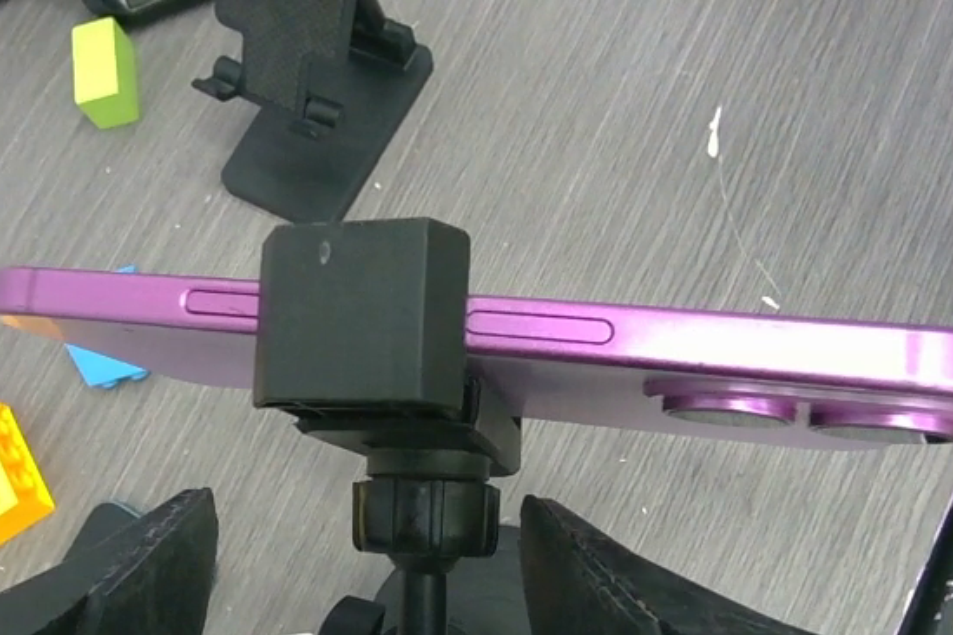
Exercise: find the lateral displacement from the fingertips to the purple phone @ (x=799, y=382). Give it in cm. Number only. Use signs: + is left. -5.1
Tell me the gap between the fingertips and the black stand @ (x=320, y=125). Give it in cm. Number only. 23.8
From where this photo was taken, how far away is the purple phone @ (x=799, y=382) (cm)? Number only. 8.4
